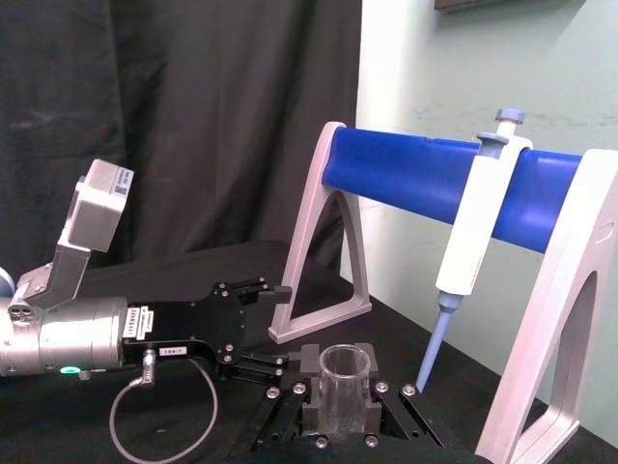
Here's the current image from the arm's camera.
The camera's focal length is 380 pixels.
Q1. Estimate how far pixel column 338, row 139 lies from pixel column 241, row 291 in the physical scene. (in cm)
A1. around 20.6 cm

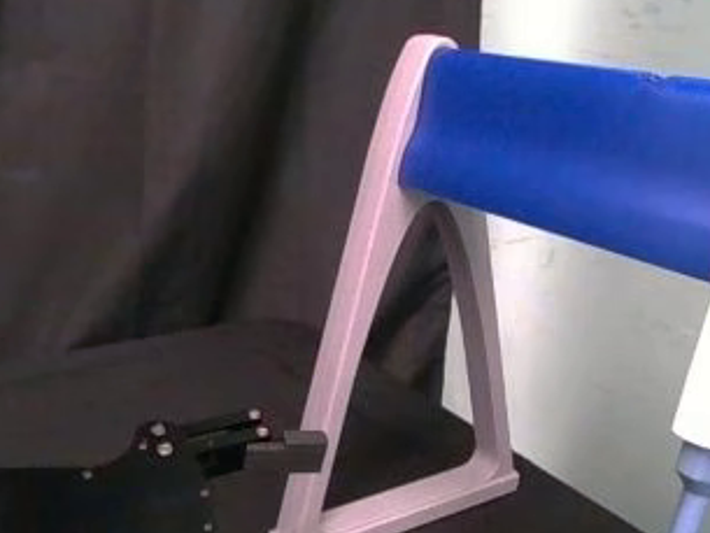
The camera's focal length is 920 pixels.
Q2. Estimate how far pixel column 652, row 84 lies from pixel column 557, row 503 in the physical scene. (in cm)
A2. around 32.0 cm

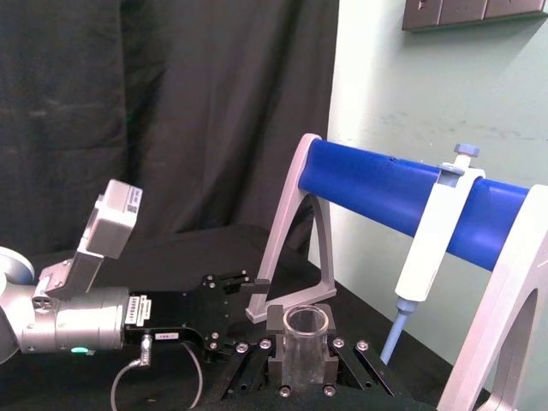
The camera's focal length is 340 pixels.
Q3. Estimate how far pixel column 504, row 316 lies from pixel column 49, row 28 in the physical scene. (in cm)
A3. around 74.9 cm

